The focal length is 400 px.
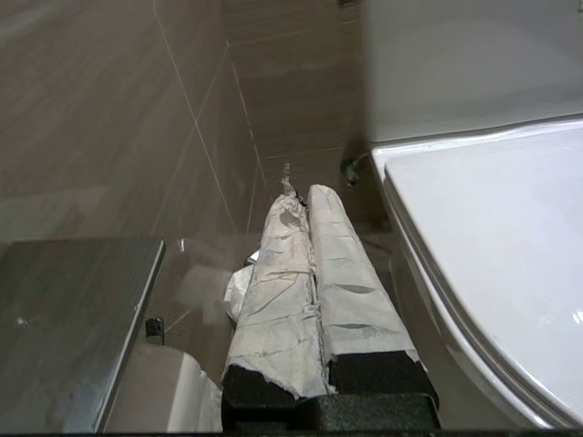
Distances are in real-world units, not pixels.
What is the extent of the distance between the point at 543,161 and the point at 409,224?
220 mm

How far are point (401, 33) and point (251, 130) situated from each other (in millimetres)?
487

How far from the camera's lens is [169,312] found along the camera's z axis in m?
0.447

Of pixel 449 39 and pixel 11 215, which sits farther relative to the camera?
pixel 449 39

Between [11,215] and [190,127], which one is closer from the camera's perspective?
[11,215]

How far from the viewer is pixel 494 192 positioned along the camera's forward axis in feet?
1.833

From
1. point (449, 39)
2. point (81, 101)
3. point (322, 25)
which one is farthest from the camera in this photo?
point (322, 25)

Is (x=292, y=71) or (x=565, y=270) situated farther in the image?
(x=292, y=71)

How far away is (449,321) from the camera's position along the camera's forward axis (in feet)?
1.551

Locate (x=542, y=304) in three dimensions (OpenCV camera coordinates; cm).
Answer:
(26.8, 9.2, 43.1)

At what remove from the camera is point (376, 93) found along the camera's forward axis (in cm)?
67.0

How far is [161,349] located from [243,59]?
2.477 ft

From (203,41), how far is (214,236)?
34.0 cm

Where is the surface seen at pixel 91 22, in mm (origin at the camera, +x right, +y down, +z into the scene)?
(-183, -179, 349)

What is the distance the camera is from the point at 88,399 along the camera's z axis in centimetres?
15.7

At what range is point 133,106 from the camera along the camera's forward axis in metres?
0.413

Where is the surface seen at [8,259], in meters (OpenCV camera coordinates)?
(-0.173, 0.025, 0.228)

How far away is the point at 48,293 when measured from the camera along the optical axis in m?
0.204

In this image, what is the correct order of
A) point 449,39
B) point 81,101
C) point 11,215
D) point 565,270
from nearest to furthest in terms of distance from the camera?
point 11,215
point 81,101
point 565,270
point 449,39

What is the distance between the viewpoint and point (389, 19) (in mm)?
585

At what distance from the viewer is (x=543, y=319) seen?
1.375 ft

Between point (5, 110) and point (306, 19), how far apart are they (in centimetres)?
70.8

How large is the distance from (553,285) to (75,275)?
472mm
